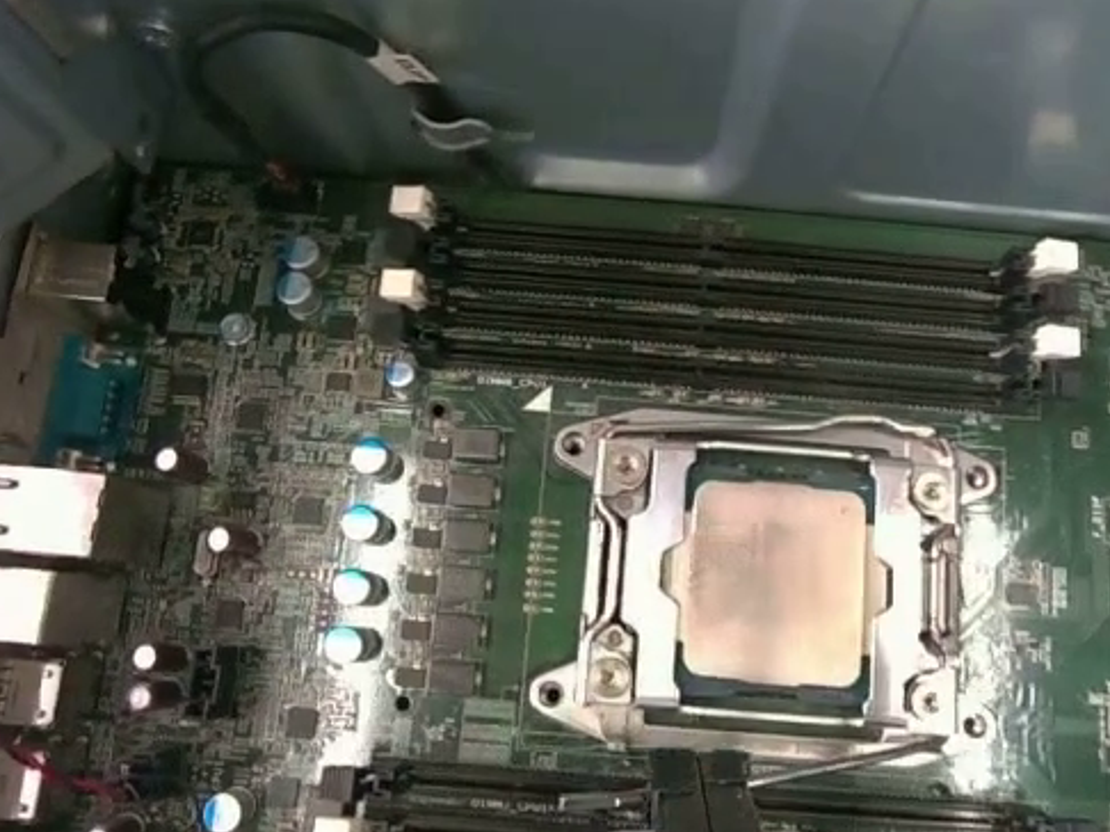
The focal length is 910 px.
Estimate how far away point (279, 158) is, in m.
0.21
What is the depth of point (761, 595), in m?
0.20
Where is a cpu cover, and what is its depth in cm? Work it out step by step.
Position in the image: (912, 565)
Edge pixels: (586, 565), (963, 602)
Size in pixels = sqrt((963 - 586)^2 + (602 - 565)^2) = 379 px
Real size: about 8.4 cm
Depth = focal length * real size / size in pixels = 910 * 8.4 / 379 = 20.2 cm
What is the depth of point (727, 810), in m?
0.13
